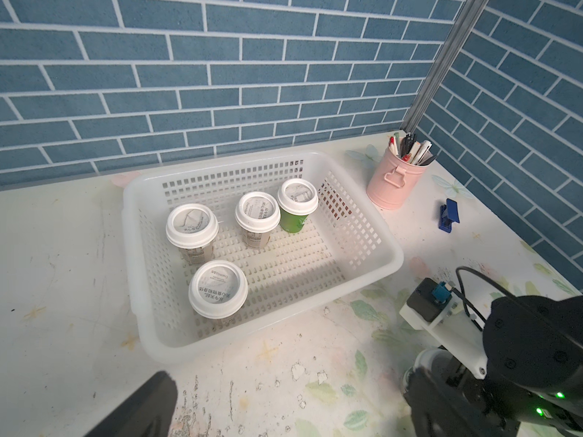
Operator: between the point at (13, 258) and the point at (290, 107) which is further from camera
Robot: the point at (290, 107)
Operator: Camera-to-point at (538, 200) range?
Robot: about 23.7 inches
Operator: The point at (426, 30) and the point at (369, 203): which is further from the camera?
Robot: the point at (426, 30)
Operator: Which object, the point at (106, 299) or the point at (353, 155), has more distance to the camera?
Robot: the point at (353, 155)
Operator: Between the point at (369, 203) and the point at (13, 258), how far is it?
Robot: about 21.8 inches
